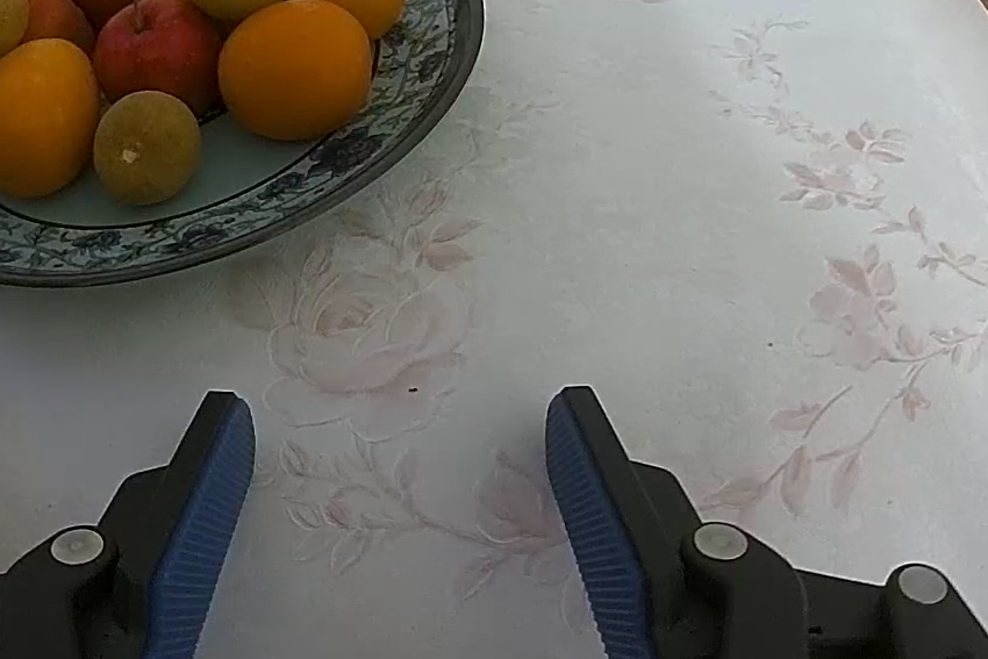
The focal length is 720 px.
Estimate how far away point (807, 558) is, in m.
0.105
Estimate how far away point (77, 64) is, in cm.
14.8
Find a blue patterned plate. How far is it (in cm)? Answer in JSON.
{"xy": [249, 191], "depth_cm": 15.4}
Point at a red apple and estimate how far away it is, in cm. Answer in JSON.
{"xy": [158, 43], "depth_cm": 15.1}
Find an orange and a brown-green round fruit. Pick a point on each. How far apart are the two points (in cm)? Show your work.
Orange: at (294, 64), depth: about 14.5 cm
Brown-green round fruit: at (145, 149), depth: about 14.1 cm
Gap in the image plane: about 3.5 cm
Depth gap = 14.5 - 14.1 = 0.4 cm
Total distance = sqrt(gap in the image plane^2 + depth gap^2) = sqrt(3.5^2 + 0.4^2) = 3.5 cm
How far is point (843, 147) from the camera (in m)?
0.168
